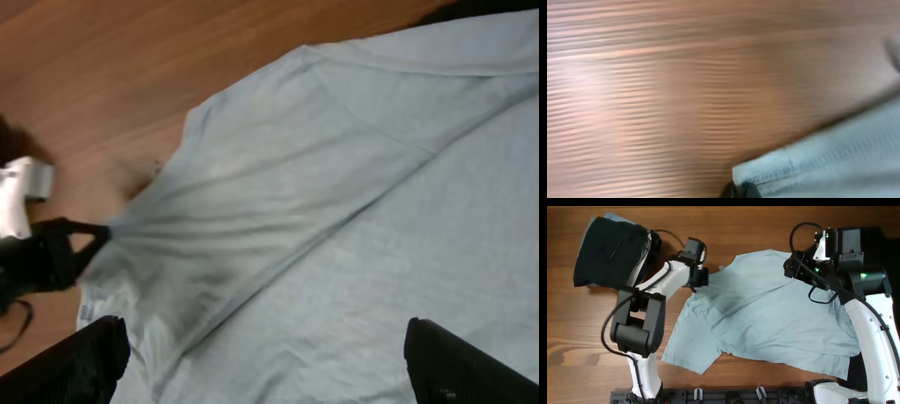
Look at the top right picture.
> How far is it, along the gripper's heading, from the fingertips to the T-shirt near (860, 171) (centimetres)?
0.8 centimetres
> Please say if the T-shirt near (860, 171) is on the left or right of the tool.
Right
